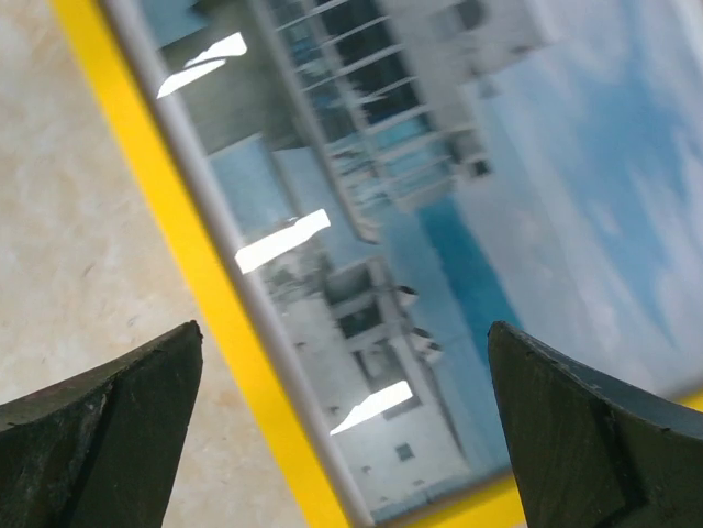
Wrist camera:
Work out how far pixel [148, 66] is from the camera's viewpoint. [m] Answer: 0.262 metres
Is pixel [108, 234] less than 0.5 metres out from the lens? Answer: yes
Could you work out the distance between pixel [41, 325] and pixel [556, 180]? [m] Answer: 0.308 metres
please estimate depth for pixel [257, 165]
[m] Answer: 0.263 metres
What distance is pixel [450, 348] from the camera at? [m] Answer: 0.267 metres
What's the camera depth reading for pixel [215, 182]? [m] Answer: 0.264 metres
